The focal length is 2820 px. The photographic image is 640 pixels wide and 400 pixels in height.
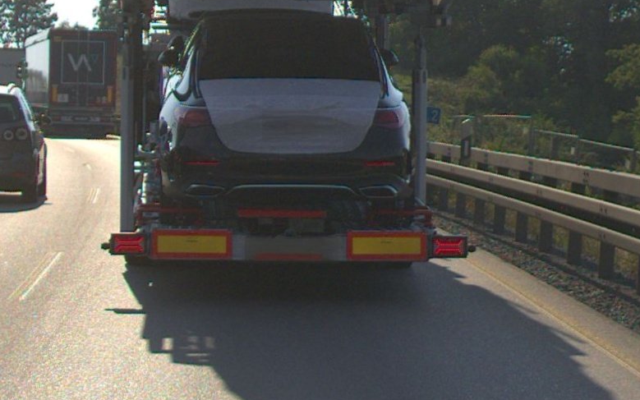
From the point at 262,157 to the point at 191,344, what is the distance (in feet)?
9.06

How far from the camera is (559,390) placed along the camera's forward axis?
47.2 ft

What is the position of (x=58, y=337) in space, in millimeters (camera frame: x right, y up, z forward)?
(-1590, -829, 17154)

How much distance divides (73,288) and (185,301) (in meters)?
1.31

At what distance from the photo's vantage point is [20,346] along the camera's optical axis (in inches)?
650

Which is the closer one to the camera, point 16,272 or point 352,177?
point 352,177

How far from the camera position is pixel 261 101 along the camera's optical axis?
63.2 ft

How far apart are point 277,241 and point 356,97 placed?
2.04m

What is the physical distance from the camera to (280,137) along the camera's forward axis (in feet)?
63.2

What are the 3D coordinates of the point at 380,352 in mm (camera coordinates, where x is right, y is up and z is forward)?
(354, -881, 16357)

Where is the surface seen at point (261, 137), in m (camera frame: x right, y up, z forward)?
(-0.40, 0.42, 19.25)

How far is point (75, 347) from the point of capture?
1652 centimetres

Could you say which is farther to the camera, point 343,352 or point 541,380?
point 343,352

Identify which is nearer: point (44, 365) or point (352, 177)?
point (44, 365)

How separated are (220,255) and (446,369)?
420cm

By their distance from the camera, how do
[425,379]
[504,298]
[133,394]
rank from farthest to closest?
1. [504,298]
2. [425,379]
3. [133,394]

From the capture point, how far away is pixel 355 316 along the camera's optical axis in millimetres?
19068

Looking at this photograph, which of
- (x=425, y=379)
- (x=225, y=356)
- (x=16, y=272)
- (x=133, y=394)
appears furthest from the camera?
(x=16, y=272)

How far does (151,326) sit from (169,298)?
5.59 feet

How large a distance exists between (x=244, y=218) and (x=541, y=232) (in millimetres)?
8918

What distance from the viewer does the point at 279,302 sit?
20233mm

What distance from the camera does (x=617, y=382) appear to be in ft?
48.7

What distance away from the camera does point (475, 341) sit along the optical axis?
17.3 metres
